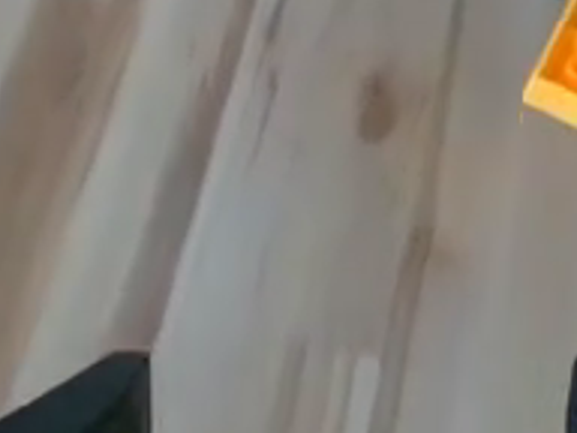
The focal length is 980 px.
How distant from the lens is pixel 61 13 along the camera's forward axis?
0.405 meters

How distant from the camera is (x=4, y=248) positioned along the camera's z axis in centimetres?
36.6

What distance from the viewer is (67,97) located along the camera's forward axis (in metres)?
0.393

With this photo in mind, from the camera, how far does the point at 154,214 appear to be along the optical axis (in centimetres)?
38.5

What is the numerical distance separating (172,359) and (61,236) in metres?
0.064

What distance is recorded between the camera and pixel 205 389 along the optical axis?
366 millimetres

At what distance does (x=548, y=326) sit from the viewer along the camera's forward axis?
1.345 feet

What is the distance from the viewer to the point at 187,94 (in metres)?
0.406

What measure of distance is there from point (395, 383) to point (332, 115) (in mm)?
117

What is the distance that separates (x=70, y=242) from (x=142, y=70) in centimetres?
8.0

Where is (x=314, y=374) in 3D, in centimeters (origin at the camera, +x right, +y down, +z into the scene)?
(1.0, 6.1, 37.9)

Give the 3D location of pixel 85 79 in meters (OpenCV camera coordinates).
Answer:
(-0.082, -0.055, 0.397)

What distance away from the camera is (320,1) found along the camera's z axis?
0.438 meters

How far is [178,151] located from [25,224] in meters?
0.068

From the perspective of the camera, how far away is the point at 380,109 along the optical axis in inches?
16.78

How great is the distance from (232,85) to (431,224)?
0.335 ft

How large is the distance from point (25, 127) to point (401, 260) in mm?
160

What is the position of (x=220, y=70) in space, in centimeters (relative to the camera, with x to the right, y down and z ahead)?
(-2.9, -6.1, 41.3)
